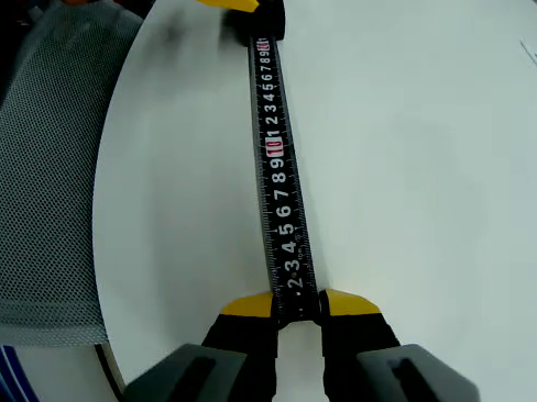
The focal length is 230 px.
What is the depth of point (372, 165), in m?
0.145
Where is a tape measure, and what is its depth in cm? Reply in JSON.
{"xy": [287, 245], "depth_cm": 11.7}
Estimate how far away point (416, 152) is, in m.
0.146
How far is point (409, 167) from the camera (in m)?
0.143
